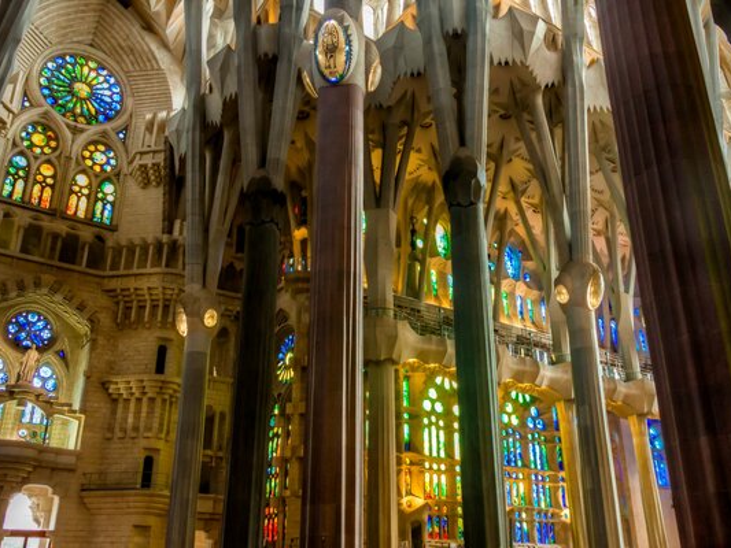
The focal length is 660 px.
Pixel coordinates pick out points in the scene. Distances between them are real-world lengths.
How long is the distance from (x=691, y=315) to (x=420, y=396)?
14498 mm

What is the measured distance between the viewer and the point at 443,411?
20.5m

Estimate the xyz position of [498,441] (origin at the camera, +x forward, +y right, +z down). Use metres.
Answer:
(12.16, 2.46, 3.11)

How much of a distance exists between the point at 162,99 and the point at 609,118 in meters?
15.2

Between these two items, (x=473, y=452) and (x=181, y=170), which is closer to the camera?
(x=473, y=452)

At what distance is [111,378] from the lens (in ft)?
64.5

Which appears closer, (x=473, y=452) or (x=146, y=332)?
(x=473, y=452)

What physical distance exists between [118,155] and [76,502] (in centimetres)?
1150

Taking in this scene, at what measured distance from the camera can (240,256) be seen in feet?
72.6

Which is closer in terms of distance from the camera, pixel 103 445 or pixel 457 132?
pixel 457 132

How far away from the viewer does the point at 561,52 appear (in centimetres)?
1735

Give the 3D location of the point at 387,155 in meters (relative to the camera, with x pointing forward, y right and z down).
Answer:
(17.93, 0.60, -3.23)

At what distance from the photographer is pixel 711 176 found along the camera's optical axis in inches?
249

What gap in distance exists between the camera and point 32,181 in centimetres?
2117

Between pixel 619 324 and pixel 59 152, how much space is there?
19623 millimetres

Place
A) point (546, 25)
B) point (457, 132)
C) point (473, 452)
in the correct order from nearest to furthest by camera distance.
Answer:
point (473, 452) < point (457, 132) < point (546, 25)

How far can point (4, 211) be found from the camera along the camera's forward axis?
20.0m

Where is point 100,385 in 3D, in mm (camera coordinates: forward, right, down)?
(19793, -7939, 3354)

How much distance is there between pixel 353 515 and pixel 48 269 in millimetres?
15167

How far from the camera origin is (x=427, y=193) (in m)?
23.3

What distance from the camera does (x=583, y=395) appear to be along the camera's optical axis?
15486 mm

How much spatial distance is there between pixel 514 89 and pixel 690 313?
13.1 m

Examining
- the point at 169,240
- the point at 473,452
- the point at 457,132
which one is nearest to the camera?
the point at 473,452
